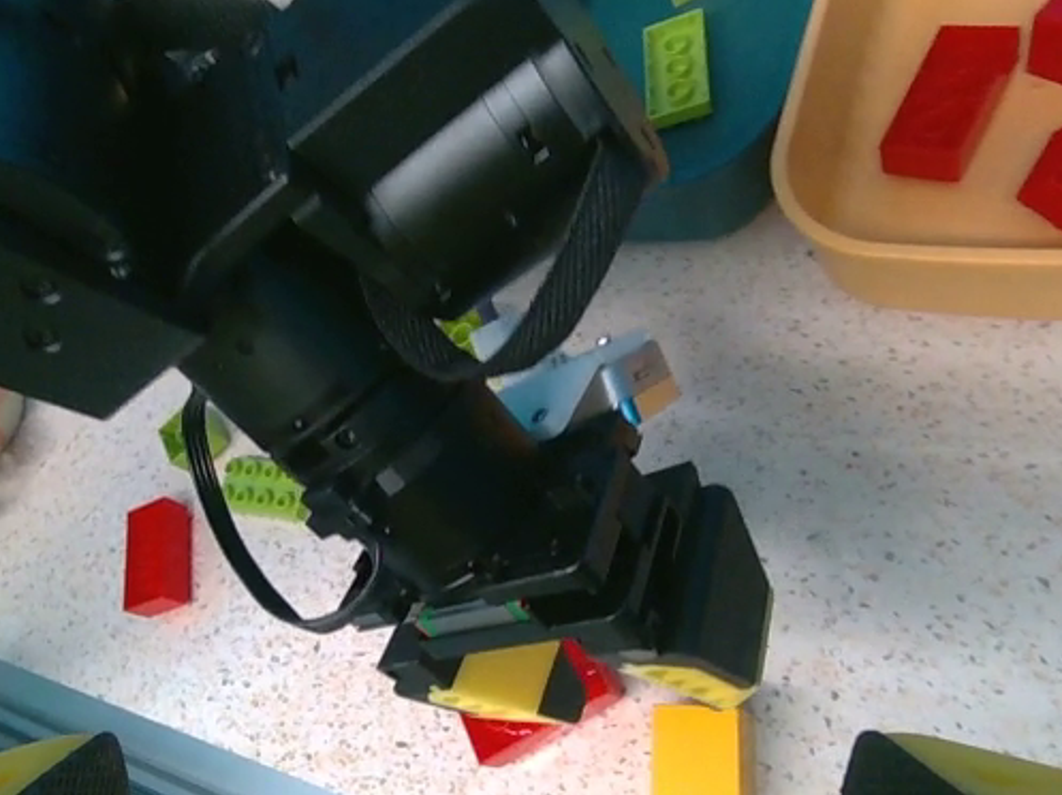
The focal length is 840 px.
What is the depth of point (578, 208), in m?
0.158
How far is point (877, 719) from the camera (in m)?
0.304
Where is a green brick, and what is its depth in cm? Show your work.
Location: (676, 41)
Edge pixels: (646, 72), (706, 67)
Size in pixels = sqrt((706 - 646)^2 + (72 - 67)^2) = 60 px
True size ≈ 3.2 cm
Depth = focal length * true size / size in pixels = 840 * 3.2 / 60 = 44.8 cm
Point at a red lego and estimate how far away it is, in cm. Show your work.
Location: (159, 526)
Edge pixels: (158, 501), (158, 614)
Size in pixels = 614 - 501 = 113 px
True size ≈ 6.7 cm
Depth = focal length * true size / size in pixels = 840 * 6.7 / 113 = 49.8 cm
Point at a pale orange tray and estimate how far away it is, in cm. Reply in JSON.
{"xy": [1009, 270], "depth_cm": 28.2}
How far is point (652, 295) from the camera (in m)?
0.411
